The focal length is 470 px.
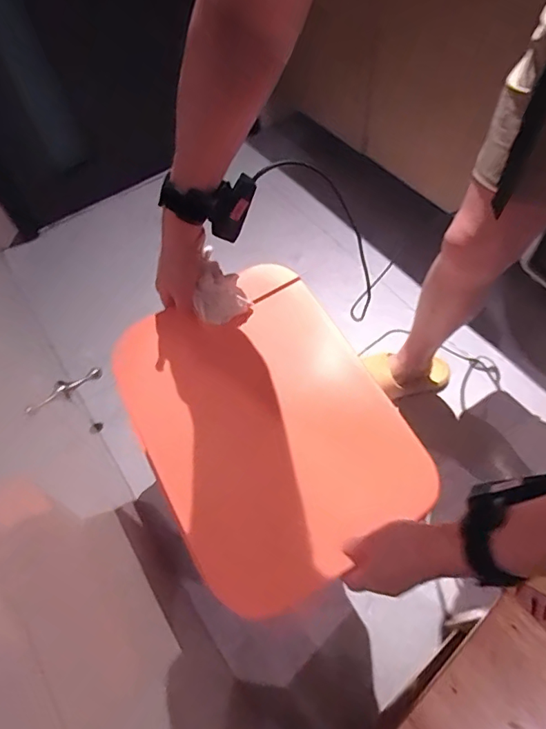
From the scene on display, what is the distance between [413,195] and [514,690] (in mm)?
1055

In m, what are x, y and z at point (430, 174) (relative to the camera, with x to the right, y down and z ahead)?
(0.401, -0.484, 1.200)

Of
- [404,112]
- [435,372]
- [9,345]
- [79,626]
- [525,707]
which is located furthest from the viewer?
[9,345]

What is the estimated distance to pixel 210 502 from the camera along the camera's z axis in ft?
1.574

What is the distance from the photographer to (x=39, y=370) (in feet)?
4.320

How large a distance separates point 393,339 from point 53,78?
43.24 inches

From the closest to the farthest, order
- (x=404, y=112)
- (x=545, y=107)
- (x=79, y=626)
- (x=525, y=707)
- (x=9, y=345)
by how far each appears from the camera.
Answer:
(x=545, y=107) < (x=525, y=707) < (x=79, y=626) < (x=404, y=112) < (x=9, y=345)

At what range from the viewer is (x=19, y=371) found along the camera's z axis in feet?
4.184

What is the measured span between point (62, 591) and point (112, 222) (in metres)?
1.036

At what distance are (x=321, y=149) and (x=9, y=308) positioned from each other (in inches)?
35.67

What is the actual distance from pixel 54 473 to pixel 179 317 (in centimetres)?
79.3

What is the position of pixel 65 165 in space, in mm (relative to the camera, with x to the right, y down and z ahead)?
(-611, -586, 1396)

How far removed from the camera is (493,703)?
1.714ft

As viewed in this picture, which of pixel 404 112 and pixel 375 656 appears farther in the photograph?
pixel 404 112

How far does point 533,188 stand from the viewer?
19.81 inches

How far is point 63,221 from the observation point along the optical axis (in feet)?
4.417

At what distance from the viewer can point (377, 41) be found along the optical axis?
1037 mm

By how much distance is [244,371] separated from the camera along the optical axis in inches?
21.95

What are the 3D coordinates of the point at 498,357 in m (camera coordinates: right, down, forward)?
(0.490, -0.016, 1.028)

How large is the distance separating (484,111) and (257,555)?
1165 millimetres

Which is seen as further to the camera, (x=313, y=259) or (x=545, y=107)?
(x=313, y=259)

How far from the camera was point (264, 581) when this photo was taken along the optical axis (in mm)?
446

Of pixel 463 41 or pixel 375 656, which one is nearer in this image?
pixel 375 656
